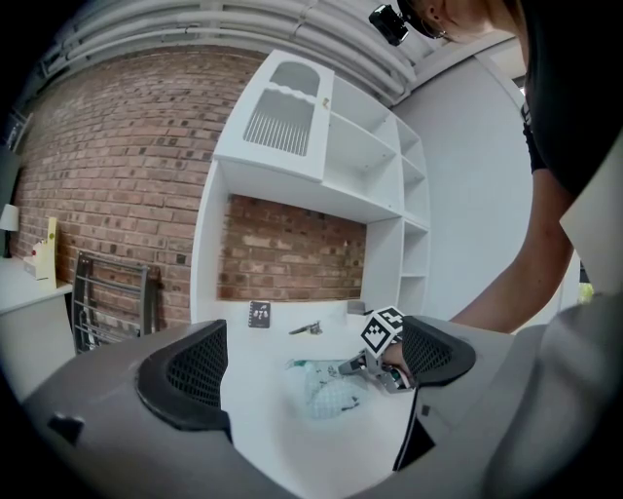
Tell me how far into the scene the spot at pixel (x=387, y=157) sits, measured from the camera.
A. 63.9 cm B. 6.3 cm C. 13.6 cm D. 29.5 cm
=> A. 63.9 cm
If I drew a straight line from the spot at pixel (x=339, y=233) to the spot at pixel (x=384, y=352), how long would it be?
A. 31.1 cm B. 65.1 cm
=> B. 65.1 cm
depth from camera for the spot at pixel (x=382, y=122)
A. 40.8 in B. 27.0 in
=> B. 27.0 in
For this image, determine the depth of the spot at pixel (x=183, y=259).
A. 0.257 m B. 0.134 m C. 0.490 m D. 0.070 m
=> C. 0.490 m
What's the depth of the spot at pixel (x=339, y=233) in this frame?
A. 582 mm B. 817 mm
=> B. 817 mm
